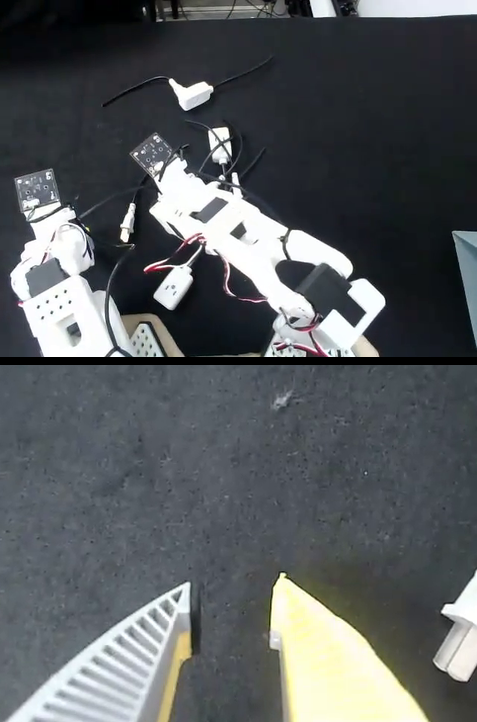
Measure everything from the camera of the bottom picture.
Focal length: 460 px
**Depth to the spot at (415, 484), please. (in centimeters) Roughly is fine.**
16 cm

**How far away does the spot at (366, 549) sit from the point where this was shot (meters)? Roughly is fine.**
0.16 m

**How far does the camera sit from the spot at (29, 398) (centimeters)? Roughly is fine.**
17 cm

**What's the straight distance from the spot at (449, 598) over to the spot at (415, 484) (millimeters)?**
39 mm

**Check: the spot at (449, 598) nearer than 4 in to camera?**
No

